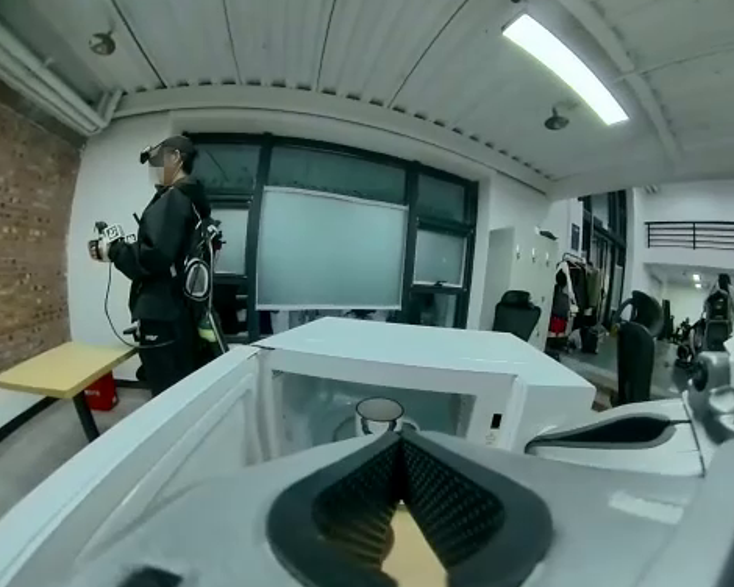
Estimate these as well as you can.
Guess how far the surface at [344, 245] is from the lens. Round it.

2.5 meters or so.

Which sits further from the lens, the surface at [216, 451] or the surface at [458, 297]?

The surface at [458, 297] is further away.

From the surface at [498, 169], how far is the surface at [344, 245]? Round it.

It comes to 2.0 meters.

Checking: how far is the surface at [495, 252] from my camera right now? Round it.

2.4 meters from the camera.

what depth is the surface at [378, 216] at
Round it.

Roughly 2.5 meters.

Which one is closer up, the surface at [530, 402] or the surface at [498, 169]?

The surface at [530, 402] sits closer.

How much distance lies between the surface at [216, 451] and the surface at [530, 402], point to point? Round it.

Close to 0.3 meters.

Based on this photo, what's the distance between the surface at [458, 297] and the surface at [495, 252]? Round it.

Straight line: 0.7 meters.

